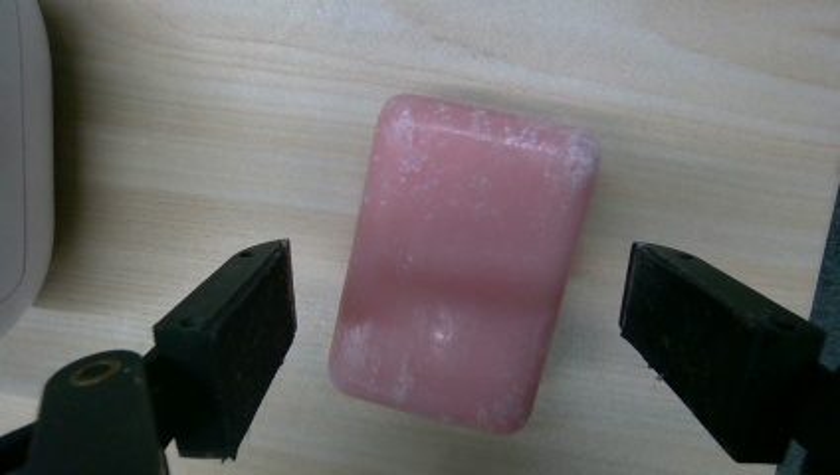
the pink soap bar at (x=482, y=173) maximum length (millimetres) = 60
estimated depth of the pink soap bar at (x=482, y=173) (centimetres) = 7.9
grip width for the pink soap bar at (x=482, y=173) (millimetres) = 40
